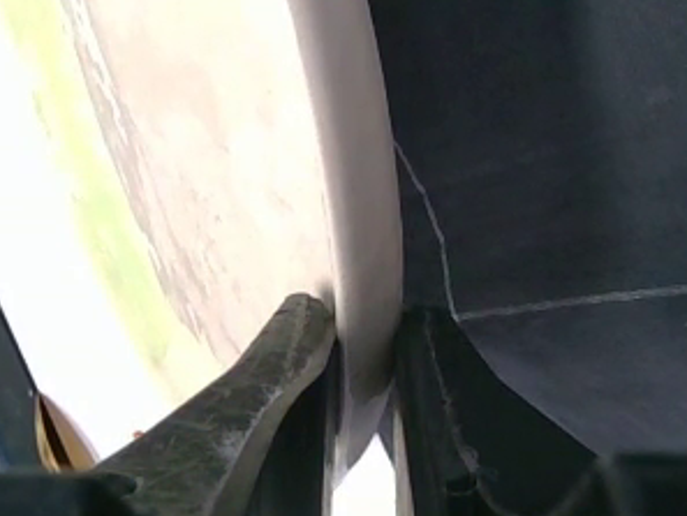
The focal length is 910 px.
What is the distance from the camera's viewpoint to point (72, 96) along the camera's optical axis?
0.269 m

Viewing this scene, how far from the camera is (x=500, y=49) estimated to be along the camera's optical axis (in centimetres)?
17.7

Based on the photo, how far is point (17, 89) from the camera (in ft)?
1.031

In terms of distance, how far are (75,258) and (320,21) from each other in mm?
239

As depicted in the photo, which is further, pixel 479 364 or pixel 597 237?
pixel 597 237

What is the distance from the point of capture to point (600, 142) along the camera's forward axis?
0.169m

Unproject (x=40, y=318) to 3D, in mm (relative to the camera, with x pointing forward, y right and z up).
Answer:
(369, -121, -24)

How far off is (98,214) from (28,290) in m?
0.101

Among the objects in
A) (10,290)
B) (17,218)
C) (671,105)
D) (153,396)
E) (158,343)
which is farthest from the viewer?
(10,290)

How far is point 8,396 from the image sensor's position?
42.0 cm

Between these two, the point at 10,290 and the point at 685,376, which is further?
the point at 10,290

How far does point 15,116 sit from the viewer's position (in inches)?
12.72

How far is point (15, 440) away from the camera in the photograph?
1.417ft

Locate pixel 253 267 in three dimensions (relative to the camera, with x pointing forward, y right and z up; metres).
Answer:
(0.177, -0.017, -0.002)

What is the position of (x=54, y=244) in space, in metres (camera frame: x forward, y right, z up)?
(0.338, -0.106, 0.005)

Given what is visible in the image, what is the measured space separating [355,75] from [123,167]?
14.2 centimetres

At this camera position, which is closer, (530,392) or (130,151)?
(530,392)

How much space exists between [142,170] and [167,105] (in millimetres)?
43

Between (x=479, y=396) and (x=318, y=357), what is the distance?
0.023m

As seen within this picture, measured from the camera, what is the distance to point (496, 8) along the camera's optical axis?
17.4 cm

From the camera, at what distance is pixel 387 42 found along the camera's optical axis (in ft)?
0.641

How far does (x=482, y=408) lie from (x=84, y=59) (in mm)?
186

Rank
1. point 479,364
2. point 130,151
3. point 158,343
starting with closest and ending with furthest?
point 479,364 → point 130,151 → point 158,343
